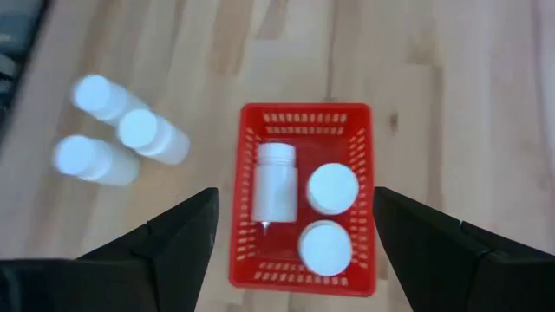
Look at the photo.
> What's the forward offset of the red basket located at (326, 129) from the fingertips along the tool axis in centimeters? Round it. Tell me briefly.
Looks like 18 cm.
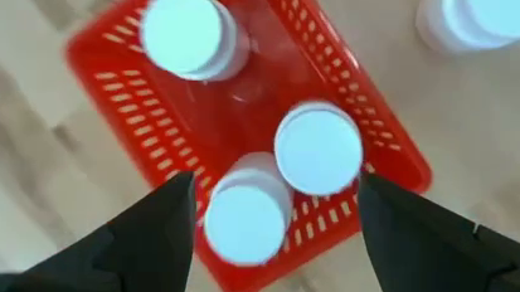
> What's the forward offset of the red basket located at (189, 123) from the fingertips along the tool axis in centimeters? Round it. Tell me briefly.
Looks like 14 cm.
